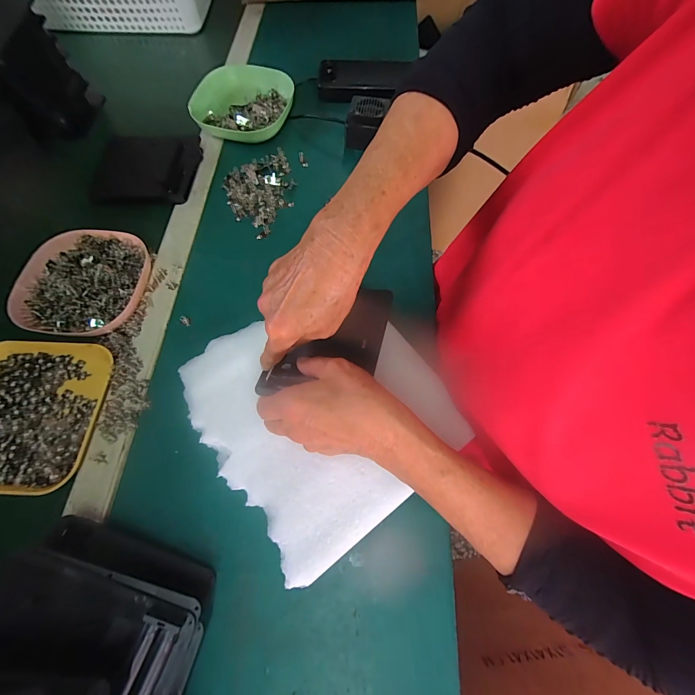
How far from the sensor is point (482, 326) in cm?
26.0

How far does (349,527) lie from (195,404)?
18.3cm

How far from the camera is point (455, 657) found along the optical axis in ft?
0.82

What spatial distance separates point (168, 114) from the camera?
0.75 meters

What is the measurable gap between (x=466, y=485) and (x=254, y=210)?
401 millimetres

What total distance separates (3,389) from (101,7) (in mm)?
700

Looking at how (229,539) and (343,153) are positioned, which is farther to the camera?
(343,153)

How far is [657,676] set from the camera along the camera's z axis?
0.619 ft

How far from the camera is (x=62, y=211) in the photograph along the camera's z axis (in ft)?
1.57

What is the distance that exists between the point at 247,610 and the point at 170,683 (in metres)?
0.06

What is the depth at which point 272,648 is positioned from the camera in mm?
248

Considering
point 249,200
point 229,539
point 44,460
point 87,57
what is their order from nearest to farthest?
point 229,539, point 44,460, point 249,200, point 87,57

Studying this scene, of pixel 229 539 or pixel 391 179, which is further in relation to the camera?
pixel 229 539

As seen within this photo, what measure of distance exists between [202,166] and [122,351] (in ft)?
0.94

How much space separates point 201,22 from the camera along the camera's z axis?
24.48 inches

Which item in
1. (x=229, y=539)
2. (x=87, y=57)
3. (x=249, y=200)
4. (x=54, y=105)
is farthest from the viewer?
(x=87, y=57)

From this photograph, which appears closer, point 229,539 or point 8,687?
point 8,687

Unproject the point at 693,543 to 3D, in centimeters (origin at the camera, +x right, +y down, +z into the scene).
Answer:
(16.4, 9.3, 15.3)

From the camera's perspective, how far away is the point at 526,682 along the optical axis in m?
0.36

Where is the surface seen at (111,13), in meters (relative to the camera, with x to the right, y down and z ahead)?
(-0.428, -0.606, 0.585)

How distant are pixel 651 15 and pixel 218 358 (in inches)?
14.82

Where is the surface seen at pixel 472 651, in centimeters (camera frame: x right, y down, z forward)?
(16.0, 38.9, 41.3)

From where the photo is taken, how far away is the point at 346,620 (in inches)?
10.12
